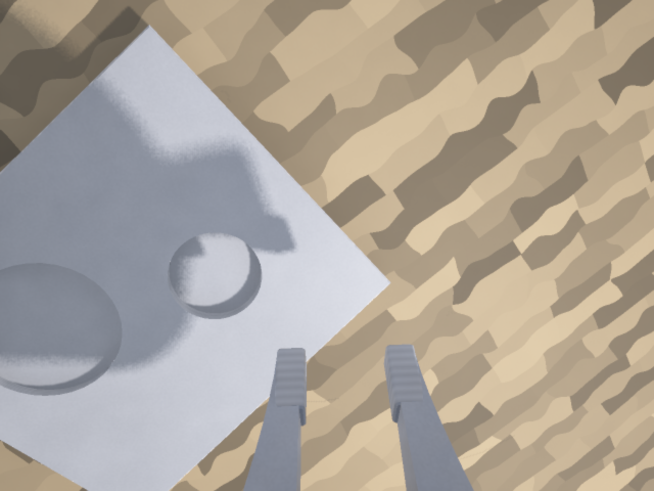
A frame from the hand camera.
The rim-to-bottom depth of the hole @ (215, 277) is 0.5 cm.
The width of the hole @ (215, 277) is 3.1 cm.
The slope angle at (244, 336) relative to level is 0 degrees.
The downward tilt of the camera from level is 70 degrees.
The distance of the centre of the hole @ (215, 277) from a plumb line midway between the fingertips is 3.8 cm.
